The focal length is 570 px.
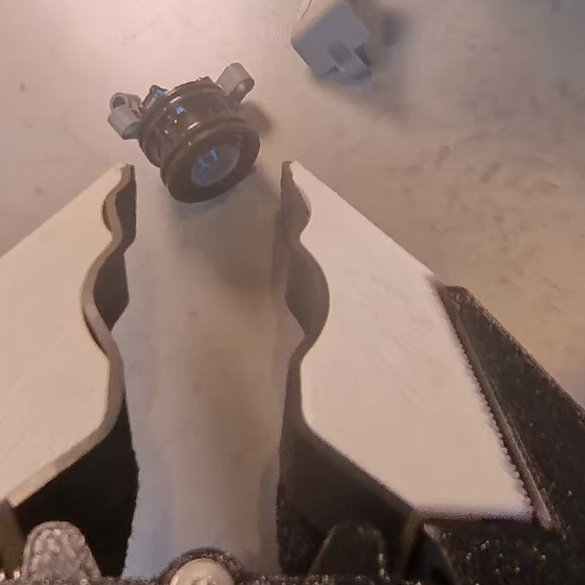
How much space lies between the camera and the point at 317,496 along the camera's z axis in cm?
7.8

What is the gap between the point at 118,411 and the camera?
0.074 m

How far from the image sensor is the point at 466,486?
0.071m

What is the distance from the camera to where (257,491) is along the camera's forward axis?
0.152 m

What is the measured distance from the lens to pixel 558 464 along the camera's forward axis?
75 mm

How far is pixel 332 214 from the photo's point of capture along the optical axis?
0.378 ft

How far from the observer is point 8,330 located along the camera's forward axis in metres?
0.082

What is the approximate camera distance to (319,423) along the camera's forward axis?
0.249 ft

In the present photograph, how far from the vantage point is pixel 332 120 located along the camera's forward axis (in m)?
0.177
